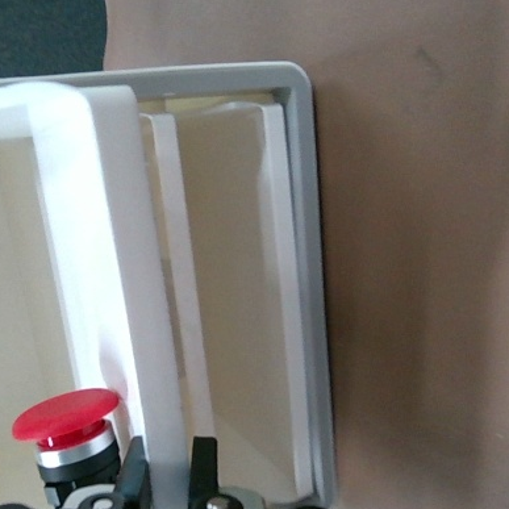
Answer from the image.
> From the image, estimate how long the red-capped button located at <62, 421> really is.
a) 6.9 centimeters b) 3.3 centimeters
b
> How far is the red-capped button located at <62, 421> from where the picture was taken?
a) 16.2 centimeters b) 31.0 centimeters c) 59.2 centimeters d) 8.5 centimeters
a
